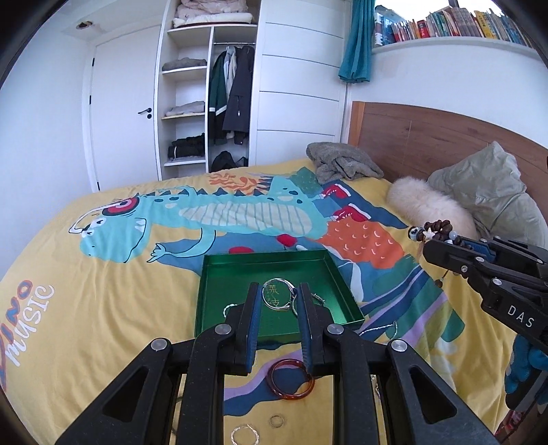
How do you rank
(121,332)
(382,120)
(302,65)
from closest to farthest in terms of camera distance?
(121,332) < (382,120) < (302,65)

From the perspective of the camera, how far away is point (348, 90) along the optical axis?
1.33m

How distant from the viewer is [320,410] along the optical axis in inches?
8.90

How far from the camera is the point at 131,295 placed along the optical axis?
0.36 m

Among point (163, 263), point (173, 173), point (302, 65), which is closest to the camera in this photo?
point (163, 263)

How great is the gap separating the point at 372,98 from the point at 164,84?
153.6cm

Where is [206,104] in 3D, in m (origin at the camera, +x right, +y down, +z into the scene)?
(-0.533, -0.941, 1.273)

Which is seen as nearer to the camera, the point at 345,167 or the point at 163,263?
the point at 163,263

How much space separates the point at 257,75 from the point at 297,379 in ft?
5.33

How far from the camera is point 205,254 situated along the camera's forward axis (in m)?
0.51

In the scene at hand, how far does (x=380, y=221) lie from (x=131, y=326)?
0.69 metres

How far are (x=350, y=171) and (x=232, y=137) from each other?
46.02 inches

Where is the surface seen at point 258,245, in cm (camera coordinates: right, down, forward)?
(-5.2, 3.2, 55.5)

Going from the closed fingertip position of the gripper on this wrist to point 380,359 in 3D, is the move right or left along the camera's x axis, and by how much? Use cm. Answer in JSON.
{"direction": "right", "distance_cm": 4.0}

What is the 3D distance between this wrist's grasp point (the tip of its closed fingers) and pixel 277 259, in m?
0.38

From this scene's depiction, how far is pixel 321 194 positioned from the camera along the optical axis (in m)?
0.84

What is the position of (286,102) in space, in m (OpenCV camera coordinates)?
(0.060, -0.956, 1.331)

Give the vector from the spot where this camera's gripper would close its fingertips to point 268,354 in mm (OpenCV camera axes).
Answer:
(-17, 167, 177)

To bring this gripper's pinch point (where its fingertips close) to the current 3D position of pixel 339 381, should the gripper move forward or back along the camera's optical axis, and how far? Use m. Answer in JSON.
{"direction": "back", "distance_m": 0.073}

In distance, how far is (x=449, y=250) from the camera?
0.11m

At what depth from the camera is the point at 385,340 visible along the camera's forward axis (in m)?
0.33

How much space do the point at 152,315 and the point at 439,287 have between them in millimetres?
603

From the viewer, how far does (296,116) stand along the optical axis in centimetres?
140.1

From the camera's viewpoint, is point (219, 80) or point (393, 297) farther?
point (219, 80)

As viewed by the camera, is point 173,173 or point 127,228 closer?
point 127,228

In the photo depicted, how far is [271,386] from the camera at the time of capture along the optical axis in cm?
25.0

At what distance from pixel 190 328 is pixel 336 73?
179.6 cm
